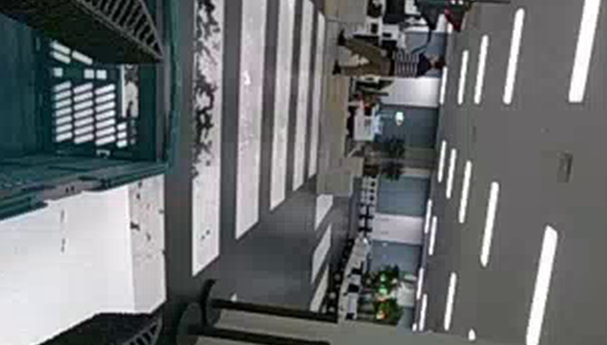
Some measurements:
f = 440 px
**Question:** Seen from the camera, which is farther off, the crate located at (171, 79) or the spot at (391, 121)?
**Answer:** The spot at (391, 121) is farther.

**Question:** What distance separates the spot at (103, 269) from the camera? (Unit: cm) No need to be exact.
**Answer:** Close to 64 centimeters.

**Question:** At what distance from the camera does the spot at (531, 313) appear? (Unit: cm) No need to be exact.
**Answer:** About 404 centimeters from the camera.

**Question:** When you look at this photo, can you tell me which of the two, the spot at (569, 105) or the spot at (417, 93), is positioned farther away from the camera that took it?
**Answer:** That's the spot at (417, 93).

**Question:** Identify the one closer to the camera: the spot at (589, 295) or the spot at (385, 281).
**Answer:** The spot at (589, 295), by the look of it.

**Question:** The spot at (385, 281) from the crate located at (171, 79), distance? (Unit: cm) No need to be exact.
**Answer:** About 1090 centimeters, straight-line.

